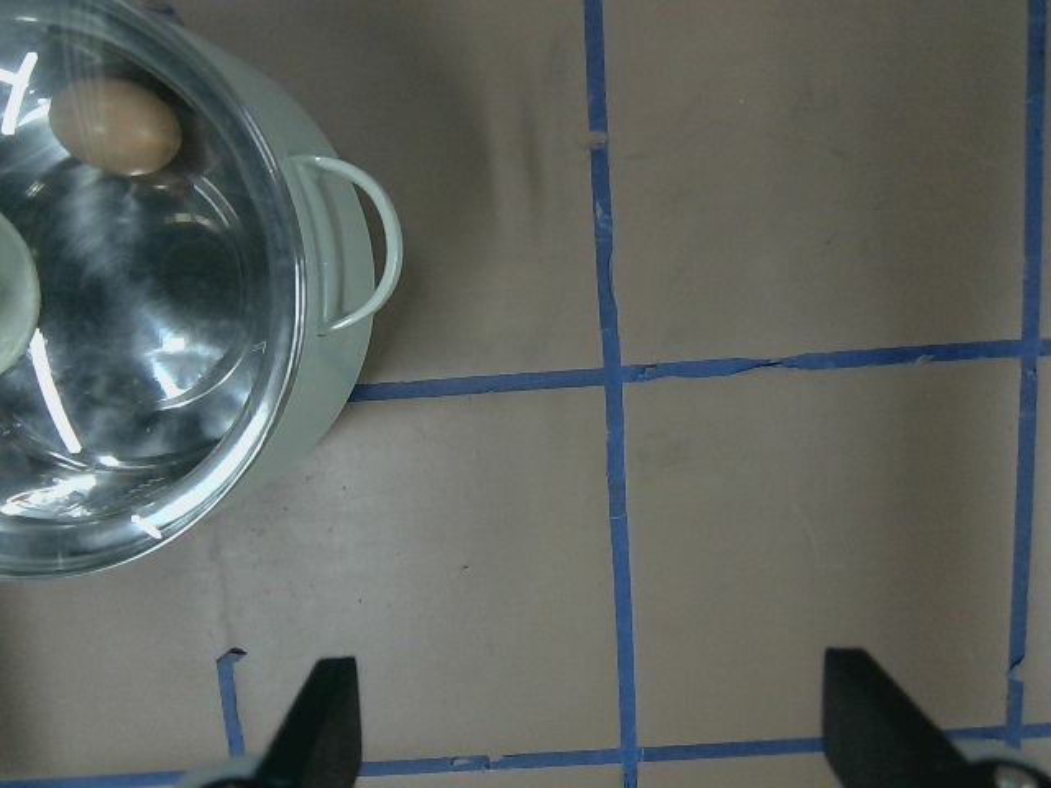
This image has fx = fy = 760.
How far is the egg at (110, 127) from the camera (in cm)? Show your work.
True size ~ 6.4 cm
Edge pixels: (51, 127), (179, 127)
Size in pixels = 179 - 51 = 128 px
Depth = focal length * true size / size in pixels = 760 * 6.4 / 128 = 38.0 cm
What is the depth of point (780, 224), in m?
0.42
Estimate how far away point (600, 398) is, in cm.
43.7
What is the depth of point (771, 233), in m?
0.42
